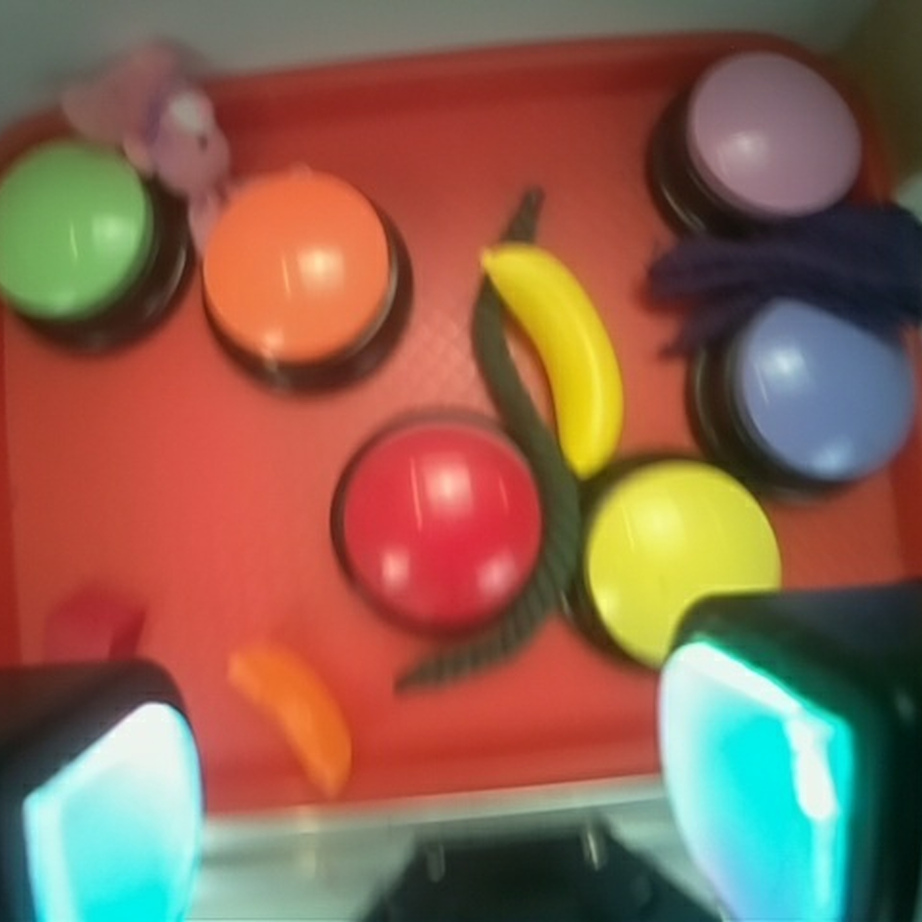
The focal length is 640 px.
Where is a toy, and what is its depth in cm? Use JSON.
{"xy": [143, 106], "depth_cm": 23.3}
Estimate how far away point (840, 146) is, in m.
0.245
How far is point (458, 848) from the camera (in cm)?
23.2
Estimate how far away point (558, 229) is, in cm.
27.0
